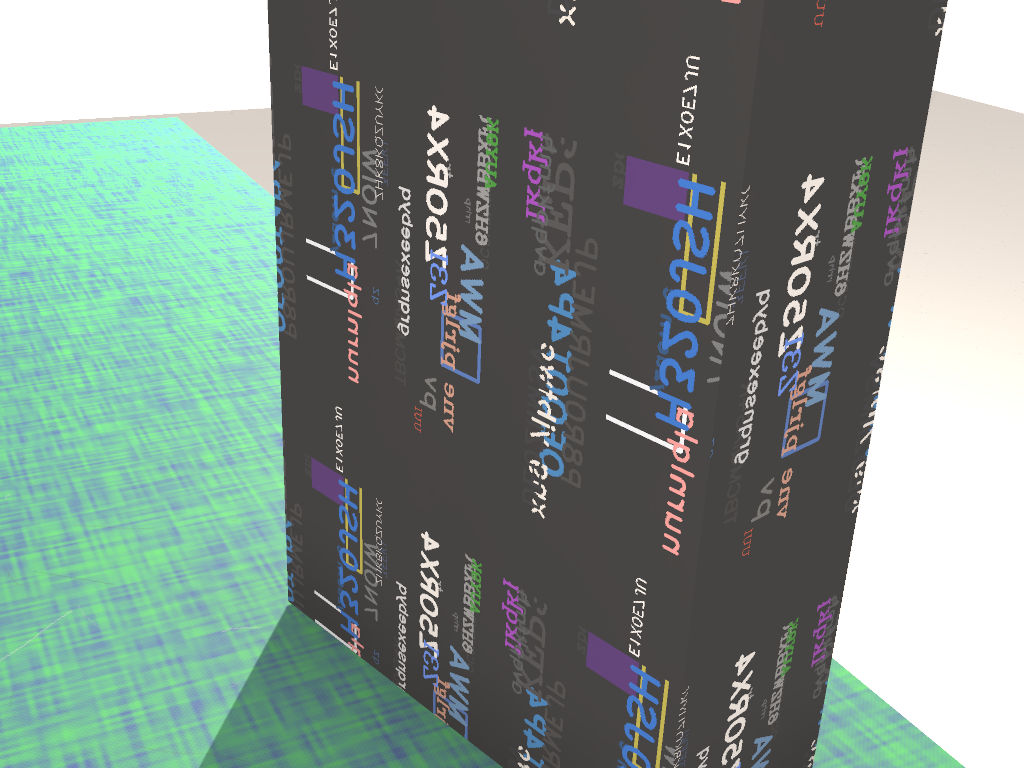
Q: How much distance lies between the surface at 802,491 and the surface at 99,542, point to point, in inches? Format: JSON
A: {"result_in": 9.6}
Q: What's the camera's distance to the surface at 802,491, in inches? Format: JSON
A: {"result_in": 10.7}
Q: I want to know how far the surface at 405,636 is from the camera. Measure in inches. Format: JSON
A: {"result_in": 13.4}
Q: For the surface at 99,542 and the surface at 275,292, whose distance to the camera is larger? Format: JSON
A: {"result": "surface at 275,292"}
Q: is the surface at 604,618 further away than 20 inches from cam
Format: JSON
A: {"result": false}
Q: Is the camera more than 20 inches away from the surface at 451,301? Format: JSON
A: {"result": false}
